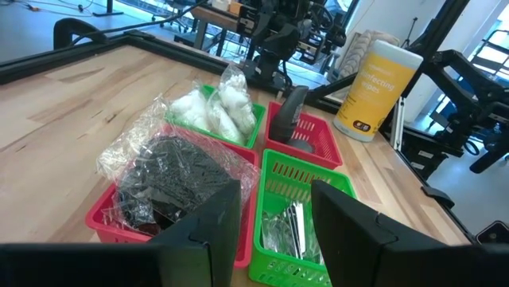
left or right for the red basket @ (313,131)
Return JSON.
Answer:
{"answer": "right"}
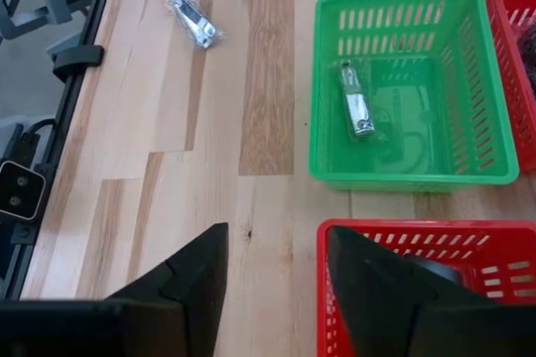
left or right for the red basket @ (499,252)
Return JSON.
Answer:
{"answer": "right"}
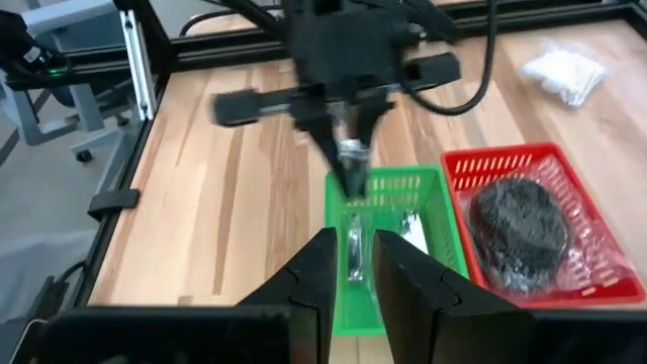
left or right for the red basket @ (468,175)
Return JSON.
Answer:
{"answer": "right"}
